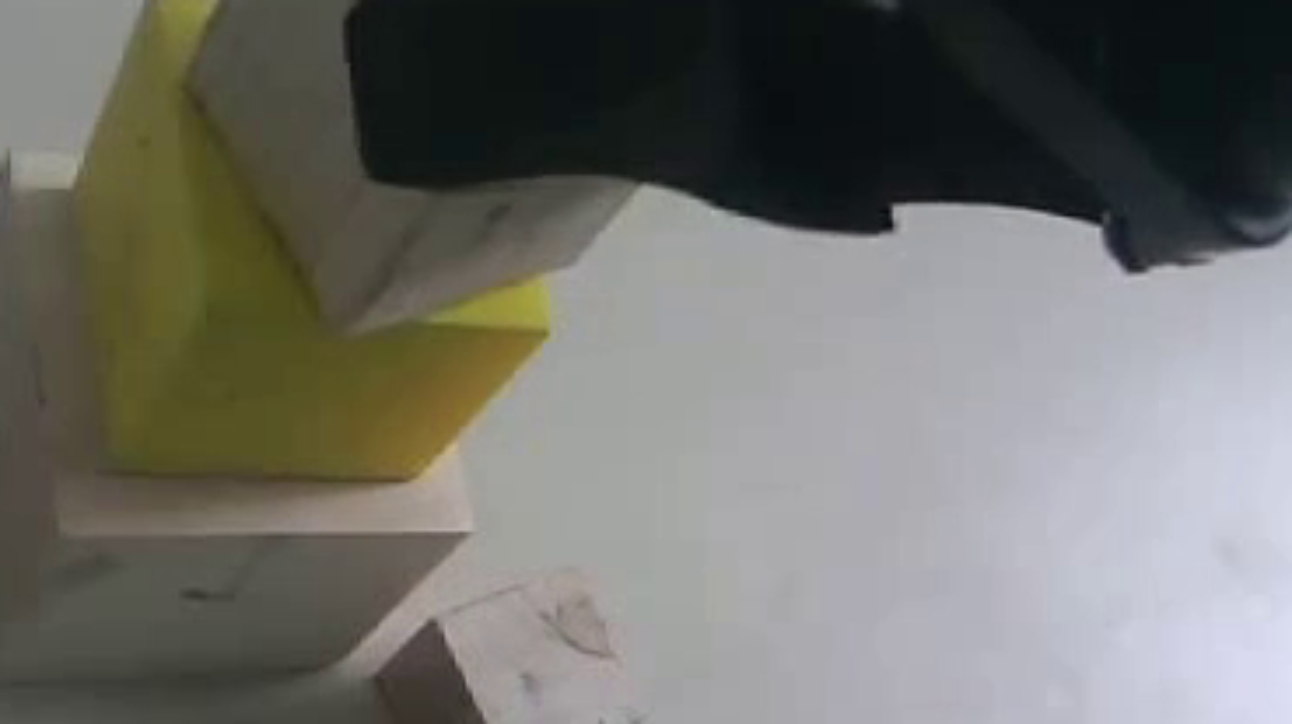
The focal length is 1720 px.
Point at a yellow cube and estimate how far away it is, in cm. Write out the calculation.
Pixel: (229, 379)
Edge pixels: (84, 157), (428, 460)
Apparent size = sqrt((428 - 84)^2 + (460 - 157)^2) = 458 px
Physical size: about 8.1 cm
Distance from the camera = focal length * physical size / apparent size = 1720 * 8.1 / 458 = 30.4 cm
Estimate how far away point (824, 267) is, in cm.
52.9
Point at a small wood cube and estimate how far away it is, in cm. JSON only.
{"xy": [509, 687], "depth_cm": 37.7}
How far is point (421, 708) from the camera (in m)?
0.392
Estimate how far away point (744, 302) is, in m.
0.508
